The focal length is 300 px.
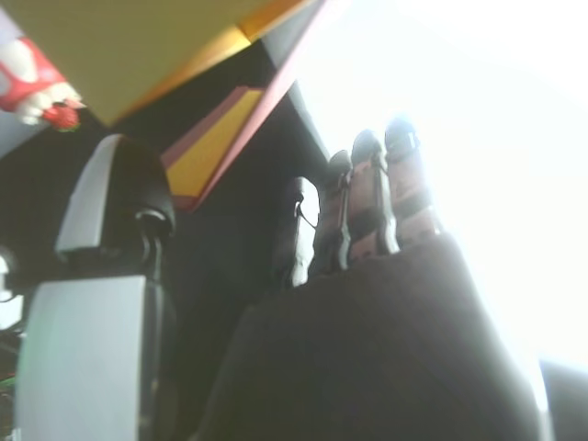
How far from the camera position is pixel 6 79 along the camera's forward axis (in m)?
0.220

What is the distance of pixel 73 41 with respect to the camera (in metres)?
0.084

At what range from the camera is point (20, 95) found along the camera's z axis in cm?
22.8

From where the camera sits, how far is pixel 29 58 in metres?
0.223

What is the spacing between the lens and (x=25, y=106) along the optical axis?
23.4cm

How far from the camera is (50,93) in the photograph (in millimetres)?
240
